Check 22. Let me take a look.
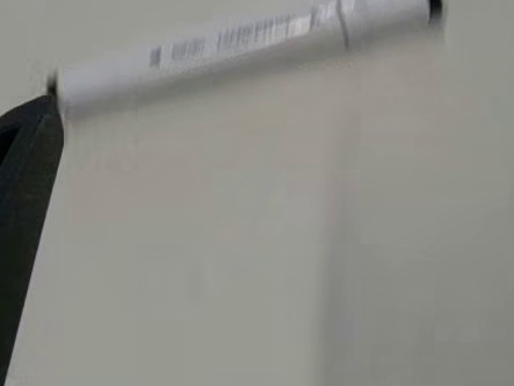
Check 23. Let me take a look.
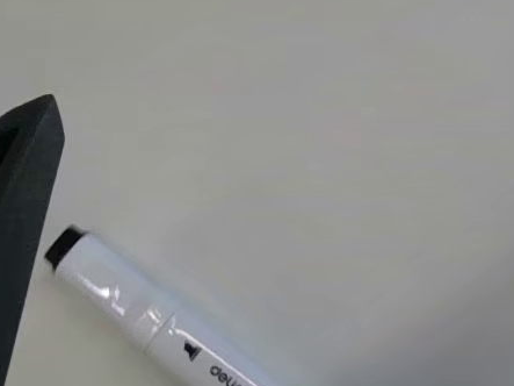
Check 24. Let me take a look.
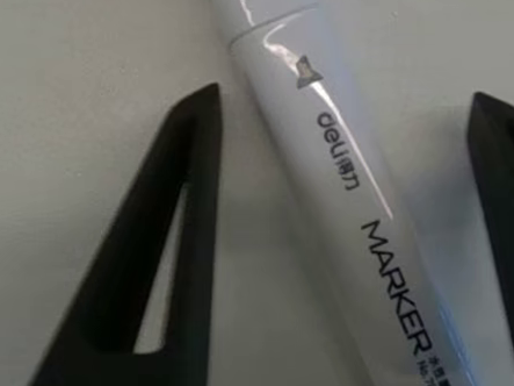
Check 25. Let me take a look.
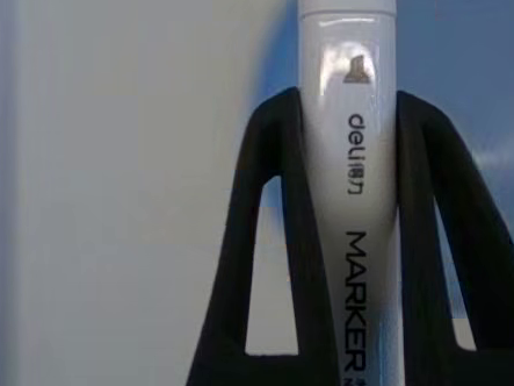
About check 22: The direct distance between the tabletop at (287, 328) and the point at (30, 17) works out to 165 mm.
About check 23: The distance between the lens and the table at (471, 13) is 214 mm.
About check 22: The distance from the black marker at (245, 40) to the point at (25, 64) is 96 mm.
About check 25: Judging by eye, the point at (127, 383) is 469 mm from the camera.
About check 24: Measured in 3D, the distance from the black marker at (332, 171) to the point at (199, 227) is 22 mm.
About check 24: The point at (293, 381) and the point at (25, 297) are 44 mm apart.
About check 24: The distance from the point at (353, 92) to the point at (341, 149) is 9 mm.
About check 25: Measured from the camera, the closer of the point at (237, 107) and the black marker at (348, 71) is the black marker at (348, 71).
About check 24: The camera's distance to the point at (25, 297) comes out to 121 mm.
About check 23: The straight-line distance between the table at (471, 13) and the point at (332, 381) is 111 mm.
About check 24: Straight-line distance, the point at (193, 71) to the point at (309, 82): 22 mm.
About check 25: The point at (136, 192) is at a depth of 483 mm.
